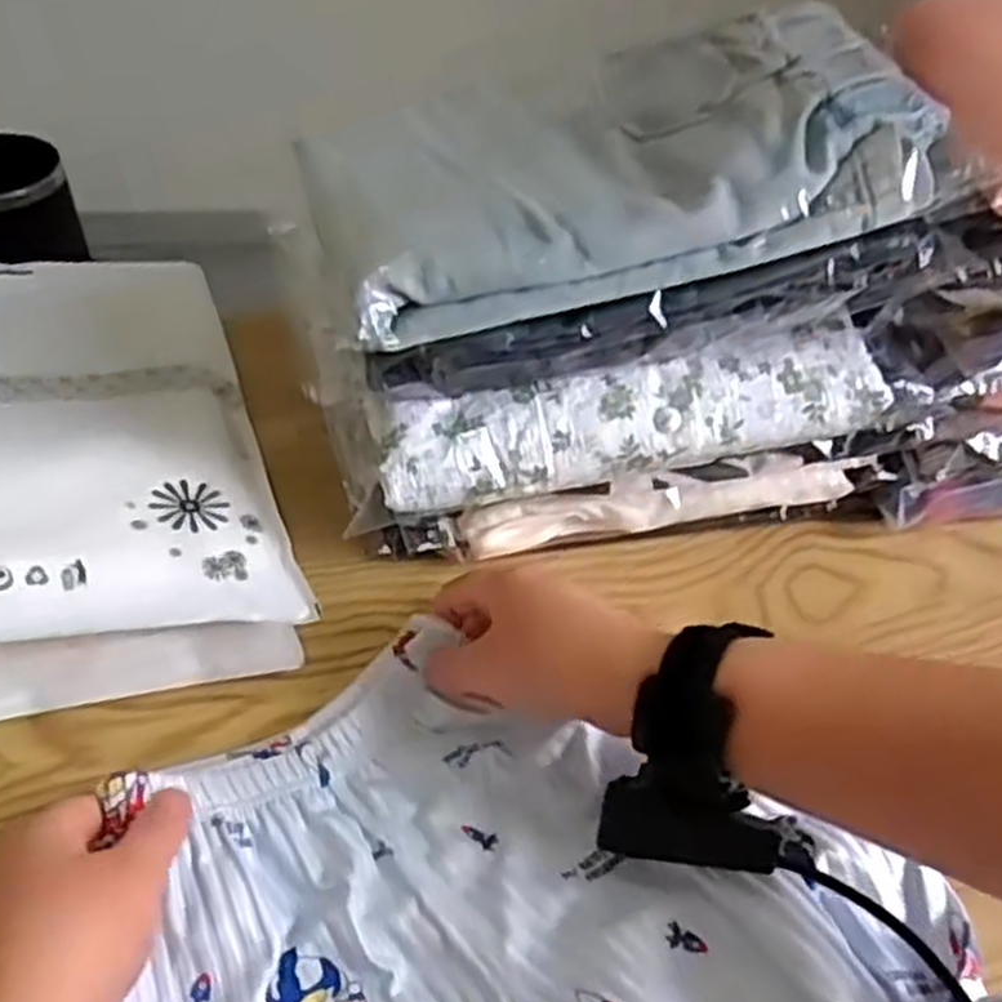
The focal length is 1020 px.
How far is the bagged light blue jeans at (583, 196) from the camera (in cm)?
46.6
